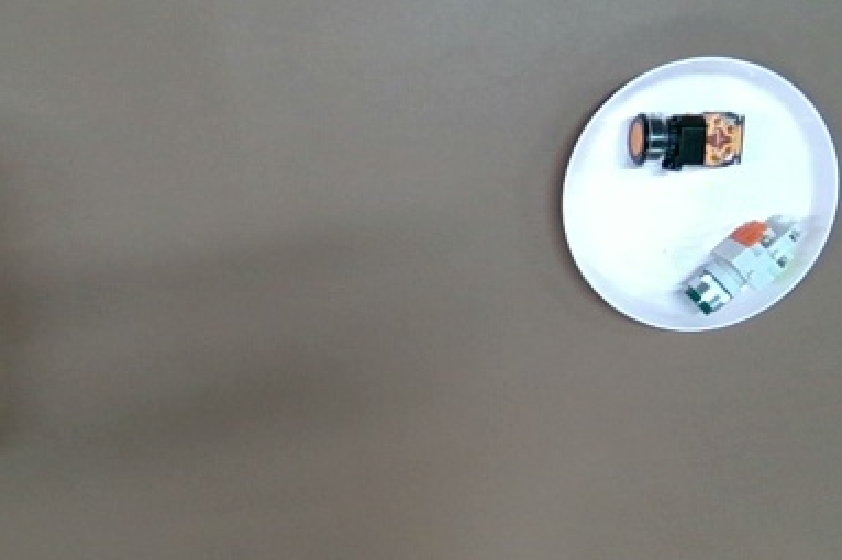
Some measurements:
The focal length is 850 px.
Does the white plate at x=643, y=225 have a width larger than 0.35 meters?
No

